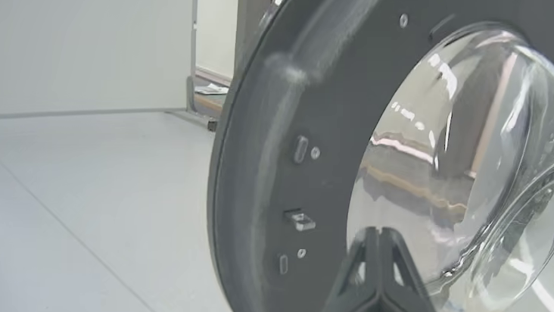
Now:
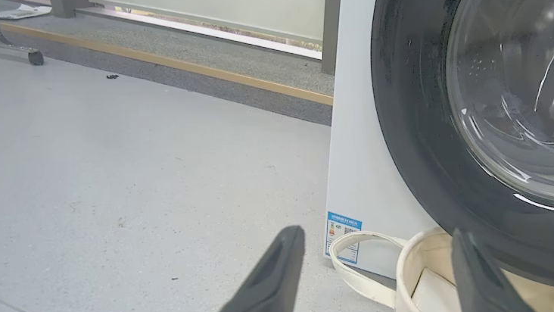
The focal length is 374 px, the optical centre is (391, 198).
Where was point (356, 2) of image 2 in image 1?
hidden
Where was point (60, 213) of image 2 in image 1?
[208, 252]
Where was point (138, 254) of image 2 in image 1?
hidden
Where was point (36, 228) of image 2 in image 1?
[189, 261]
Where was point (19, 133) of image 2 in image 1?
[189, 181]
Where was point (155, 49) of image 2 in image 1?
hidden
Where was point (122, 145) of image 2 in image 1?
hidden
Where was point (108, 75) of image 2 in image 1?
hidden
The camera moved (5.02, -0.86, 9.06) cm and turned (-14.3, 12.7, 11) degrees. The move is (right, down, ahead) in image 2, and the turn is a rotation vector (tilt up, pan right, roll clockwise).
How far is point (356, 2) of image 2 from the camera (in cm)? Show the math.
Match in image 1: hidden, so can't triangulate
Estimated depth: about 47.2 cm
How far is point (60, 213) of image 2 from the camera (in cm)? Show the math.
Match in image 1: (208, 252)
Lens distortion: too large to triangulate
Estimated depth: about 82.6 cm
